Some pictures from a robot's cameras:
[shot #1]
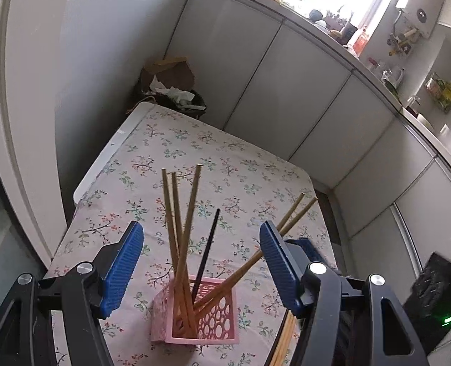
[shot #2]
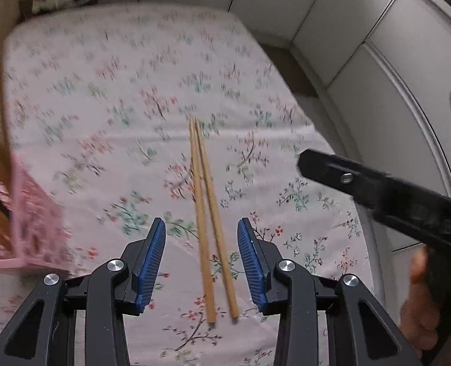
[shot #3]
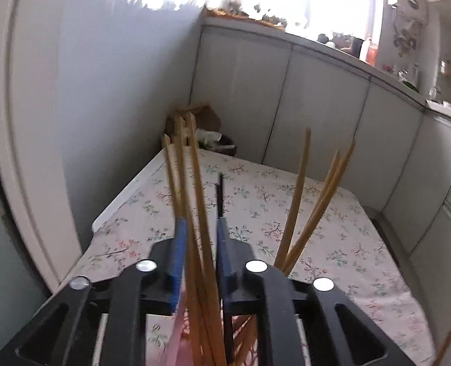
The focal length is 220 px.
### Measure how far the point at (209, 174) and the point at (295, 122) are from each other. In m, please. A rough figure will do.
Approx. 0.60 meters.

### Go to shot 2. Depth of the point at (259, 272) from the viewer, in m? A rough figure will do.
Approx. 0.08 meters.

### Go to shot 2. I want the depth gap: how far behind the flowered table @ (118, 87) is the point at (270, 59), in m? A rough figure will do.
Approx. 0.70 meters.

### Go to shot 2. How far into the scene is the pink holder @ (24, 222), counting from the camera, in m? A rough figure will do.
Approx. 0.09 meters.

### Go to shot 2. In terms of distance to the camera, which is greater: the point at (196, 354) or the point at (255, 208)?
The point at (255, 208).

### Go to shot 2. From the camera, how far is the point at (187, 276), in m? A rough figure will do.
Approx. 0.20 meters.

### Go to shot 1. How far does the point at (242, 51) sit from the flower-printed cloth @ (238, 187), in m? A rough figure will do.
Approx. 0.64 meters.

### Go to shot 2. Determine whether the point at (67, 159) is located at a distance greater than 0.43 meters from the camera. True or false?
False.

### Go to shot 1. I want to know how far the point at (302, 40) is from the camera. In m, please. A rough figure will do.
Approx. 0.76 meters.

